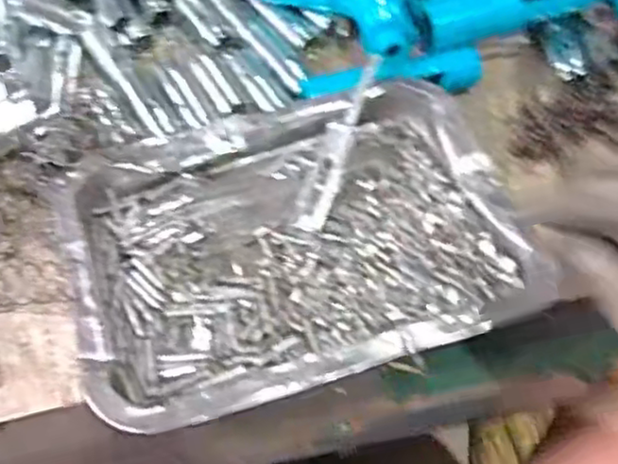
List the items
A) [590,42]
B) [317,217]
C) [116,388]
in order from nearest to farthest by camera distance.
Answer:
[116,388] < [317,217] < [590,42]

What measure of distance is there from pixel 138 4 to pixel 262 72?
123 mm

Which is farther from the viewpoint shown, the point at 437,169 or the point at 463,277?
the point at 437,169

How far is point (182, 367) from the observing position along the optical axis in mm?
358

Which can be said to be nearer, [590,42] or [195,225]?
[195,225]

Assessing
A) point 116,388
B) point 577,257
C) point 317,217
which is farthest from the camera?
point 317,217

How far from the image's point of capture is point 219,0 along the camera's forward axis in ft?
1.75

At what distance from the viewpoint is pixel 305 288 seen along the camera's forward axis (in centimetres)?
39.7

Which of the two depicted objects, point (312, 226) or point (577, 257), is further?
point (312, 226)

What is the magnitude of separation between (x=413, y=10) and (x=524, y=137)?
114 millimetres

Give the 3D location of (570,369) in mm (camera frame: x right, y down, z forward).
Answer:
(138, 74, 377)

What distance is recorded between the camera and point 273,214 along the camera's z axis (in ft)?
1.41

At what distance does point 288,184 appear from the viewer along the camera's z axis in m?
0.44

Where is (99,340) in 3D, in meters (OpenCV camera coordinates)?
(-0.111, 0.057, 0.351)

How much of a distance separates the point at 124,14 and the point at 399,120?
0.706 feet

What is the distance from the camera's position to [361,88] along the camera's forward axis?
0.45 meters

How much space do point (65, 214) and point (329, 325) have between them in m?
0.17

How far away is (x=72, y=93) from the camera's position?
1.537ft

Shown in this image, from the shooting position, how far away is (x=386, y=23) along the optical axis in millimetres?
471

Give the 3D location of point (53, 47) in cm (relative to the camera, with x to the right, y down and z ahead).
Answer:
(-19.0, -13.7, 49.9)

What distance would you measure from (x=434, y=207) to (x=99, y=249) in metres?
0.20

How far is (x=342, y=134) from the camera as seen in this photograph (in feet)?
1.39

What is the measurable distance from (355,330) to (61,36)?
0.32 metres
